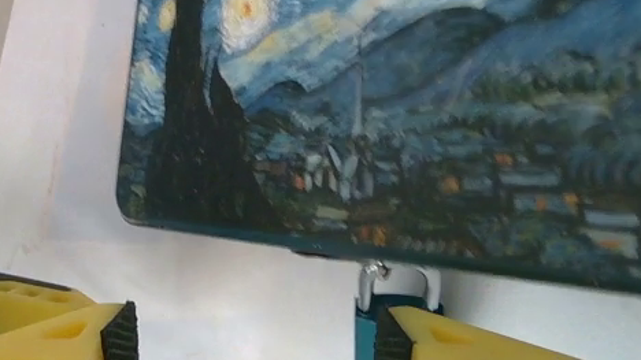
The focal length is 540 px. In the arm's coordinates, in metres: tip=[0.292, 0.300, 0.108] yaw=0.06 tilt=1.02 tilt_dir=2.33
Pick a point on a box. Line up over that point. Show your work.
Box: at (430, 84)
Going straight down, the gripper lands at: (492, 309)
Offset right in the picture ≈ 0.026 m (as if seen from straight overhead; perspective puts the point's pixel left of the landing spot)
Offset up in the picture ≈ 0.045 m
Picture right, in the arm's axes = (cos(yaw), sin(yaw)) = (cos(0.06), sin(0.06)) = (0.998, 0.060)
Picture up, in the arm's axes = (-sin(yaw), cos(yaw)) = (-0.060, 0.998)
Move = offset right × picture right + offset up × picture up = 0.026 × (0.998, 0.060) + 0.045 × (-0.060, 0.998) = (0.023, 0.046) m
Goal = tip + move = (0.292, 0.300) + (0.023, 0.046) = (0.315, 0.346) m
Distance to move = √(0.023² + 0.046²) = 0.051 m
Lined up to begin with (within 0.02 m)? 0.051 ≥ 0.02, so no
